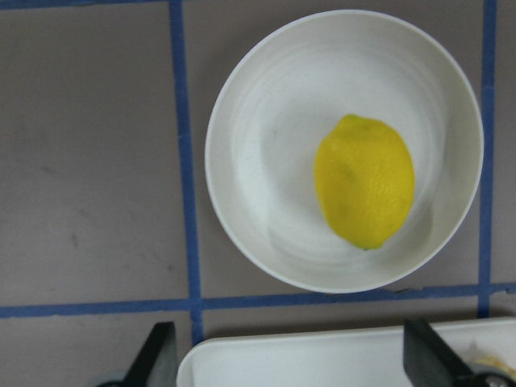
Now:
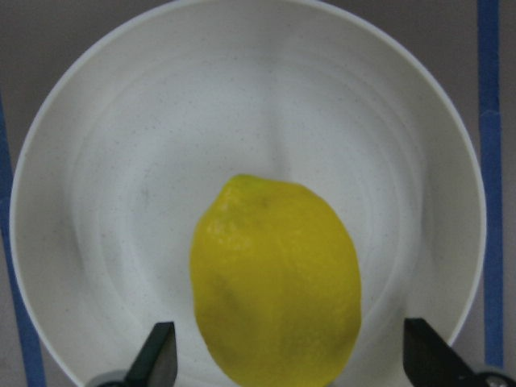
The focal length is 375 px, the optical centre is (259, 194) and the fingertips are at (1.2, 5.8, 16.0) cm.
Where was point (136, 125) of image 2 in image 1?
[272, 88]
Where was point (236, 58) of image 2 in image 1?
[336, 49]
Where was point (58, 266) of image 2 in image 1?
[223, 175]
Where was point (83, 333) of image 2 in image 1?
[235, 218]
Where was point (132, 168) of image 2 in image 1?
[268, 115]
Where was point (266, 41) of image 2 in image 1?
[356, 39]
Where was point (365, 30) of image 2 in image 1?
[419, 34]
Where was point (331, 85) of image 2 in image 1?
[393, 66]
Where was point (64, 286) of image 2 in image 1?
[225, 187]
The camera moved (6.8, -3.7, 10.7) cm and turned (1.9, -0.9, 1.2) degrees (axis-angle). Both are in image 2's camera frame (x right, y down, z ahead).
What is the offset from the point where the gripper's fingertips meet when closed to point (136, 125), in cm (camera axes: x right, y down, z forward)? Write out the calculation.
In image 1: (272, 88)
Lens distortion: small
Without the rotation = (272, 88) rotated by (-1.9, 0.9, -1.2) degrees = (276, 101)
Parallax in x = 276 − 136 = 140 px
Pixels from centre = 276 − 259 = 17 px
Depth = (focal length × move right − pixels from centre × move ahead) / parallax = (375 × 6.8 − 17 × 10.7) / 140 = (2550 − 181.9) / 140 = 2368.1 / 140 = 16.9 cm
Right of the camera = (x − centre x) × depth / focal length = (136 − 259) × 16.9 / 375 = -5.5 cm
Down from the camera = (y − centre y) × depth / focal length = (125 − 194) × 16.9 / 375 = -3.1 cm
From the fingertips = (right, down, depth) − fingertips = (-5.5, -3.1, 16.9) − (1.2, 5.8, 16.0) = (-6.7, -8.9, 0.9) cm
Between the fingers? no
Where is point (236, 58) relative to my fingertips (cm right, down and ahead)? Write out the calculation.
In image 1: (336, 49)
Lens distortion: small
Without the rotation = (336, 49) rotated by (-1.9, 0.9, -1.2) degrees = (338, 61)
Parallax in x = 338 − 236 = 102 px
Pixels from centre = 338 − 259 = 79 px
Depth = (focal length × move right − pixels from centre × move ahead) / parallax = (375 × 6.8 − 79 × 10.7) / 102 = (2550 − 845.3) / 102 = 1704.7 / 102 = 16.7 cm
Right of the camera = (x − centre x) × depth / focal length = (236 − 259) × 16.7 / 375 = -1.0 cm
Down from the camera = (y − centre y) × depth / focal length = (58 − 194) × 16.7 / 375 = -6.1 cm
From the fingertips = (right, down, depth) − fingertips = (-1.0, -6.1, 16.7) − (1.2, 5.8, 16.0) = (-2.2, -11.9, 0.7) cm
Between the fingers? no
